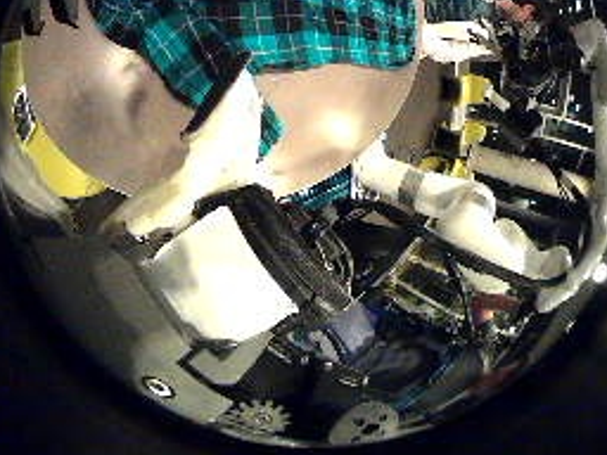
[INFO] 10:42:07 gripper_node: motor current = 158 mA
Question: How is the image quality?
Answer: Grainy and slightly blurry, with dark corners.

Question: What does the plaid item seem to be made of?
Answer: It seems to be made of fabric.

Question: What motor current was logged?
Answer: The logged motor current was 158 mA.

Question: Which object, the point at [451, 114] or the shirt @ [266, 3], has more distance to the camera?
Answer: the point at [451, 114]

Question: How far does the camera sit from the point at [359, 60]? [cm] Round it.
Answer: approximately 18 cm

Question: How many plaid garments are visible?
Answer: There is one plaid garment.

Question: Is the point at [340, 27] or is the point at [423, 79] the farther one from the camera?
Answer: the point at [423, 79]

